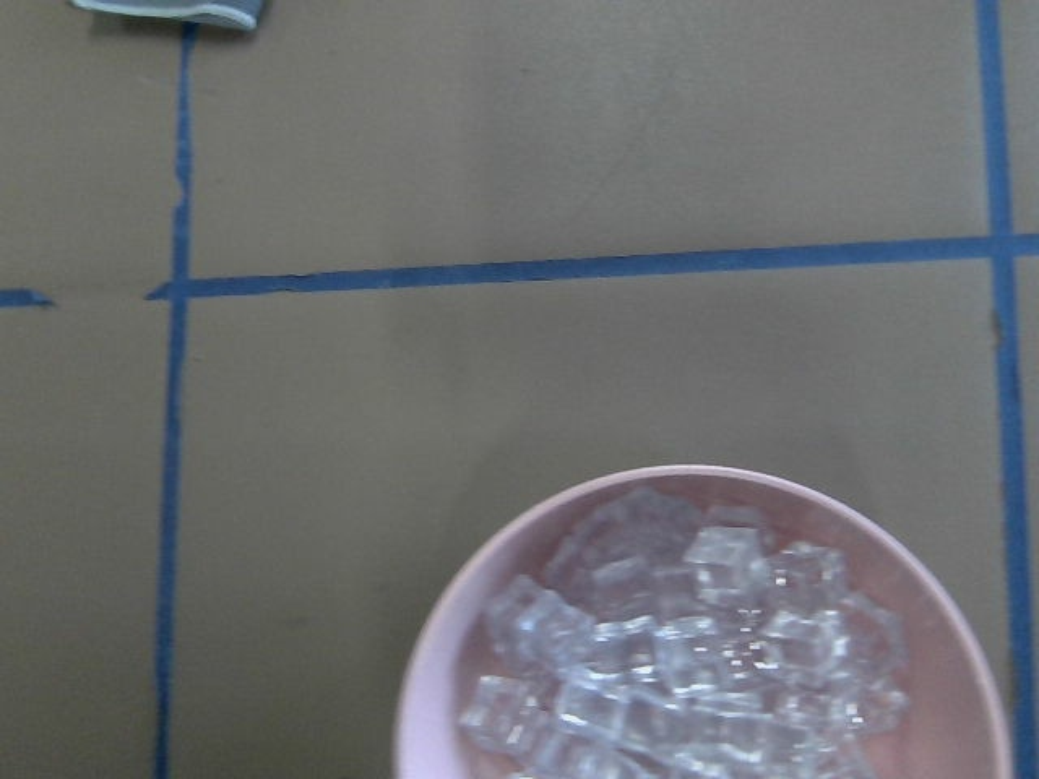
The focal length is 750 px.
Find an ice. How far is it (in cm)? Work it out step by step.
Position in the image: (723, 555)
Edge pixels: (721, 527), (724, 605)
Span in the image = sqrt((724 - 721)^2 + (605 - 527)^2) = 78 px
Real span ≈ 3.0 cm
Distance = focal length * real span / span in the image = 750 * 3.0 / 78 = 28.8 cm
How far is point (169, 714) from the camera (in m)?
0.379
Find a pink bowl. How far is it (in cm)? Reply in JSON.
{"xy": [950, 737], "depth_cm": 26.3}
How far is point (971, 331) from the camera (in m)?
0.340
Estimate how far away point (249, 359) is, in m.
0.389
